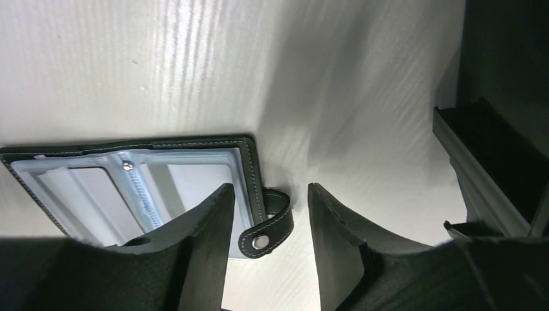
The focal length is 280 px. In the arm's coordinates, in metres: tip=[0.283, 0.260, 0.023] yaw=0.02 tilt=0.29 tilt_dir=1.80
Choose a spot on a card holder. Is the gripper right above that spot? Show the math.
Card holder: at (111, 189)
Going straight down, the gripper lands at: (272, 168)
Gap right in the picture ≈ -0.099 m
Gap up in the picture ≈ -0.015 m
Picture right, in the arm's axes = (cos(yaw), sin(yaw)) = (cos(0.02), sin(0.02)) = (1.000, 0.020)
Picture up, in the arm's axes = (-sin(yaw), cos(yaw)) = (-0.020, 1.000)
Move = gap right × picture right + gap up × picture up = -0.099 × (1.000, 0.020) + (-0.015) × (-0.020, 1.000) = (-0.099, -0.017) m
Target = tip + move = (0.283, 0.260) + (-0.099, -0.017) = (0.184, 0.243) m
Length of the move = √((-0.099)² + (-0.017)²) = 0.100 m
Lined up (within 0.02 m)? 0.100 ≥ 0.02, so no
